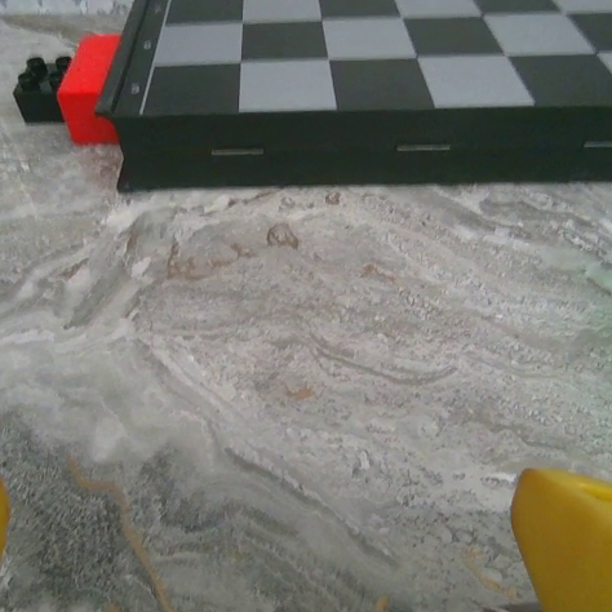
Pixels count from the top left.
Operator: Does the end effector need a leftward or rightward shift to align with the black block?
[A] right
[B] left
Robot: [B] left
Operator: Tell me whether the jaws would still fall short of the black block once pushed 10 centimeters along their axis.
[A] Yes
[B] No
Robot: [A] Yes
